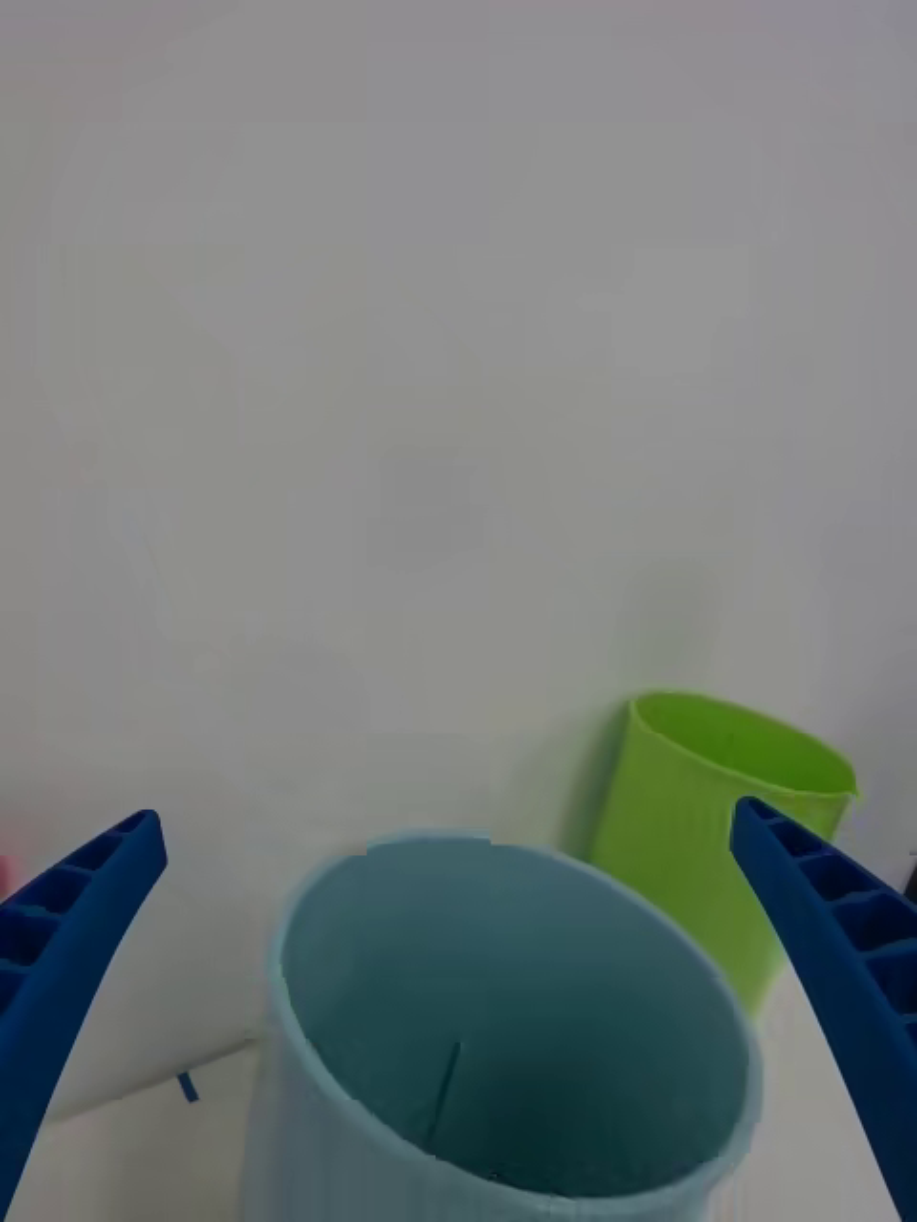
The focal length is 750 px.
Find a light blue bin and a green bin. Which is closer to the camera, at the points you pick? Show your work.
Light blue bin: pixel (419, 1028), depth ~ 34.2 cm
Green bin: pixel (667, 821), depth ~ 51.0 cm
Comparison: 34.2 < 51.0
Answer: light blue bin
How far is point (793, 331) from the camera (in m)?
0.54
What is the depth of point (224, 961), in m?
0.43
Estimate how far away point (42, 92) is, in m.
0.25
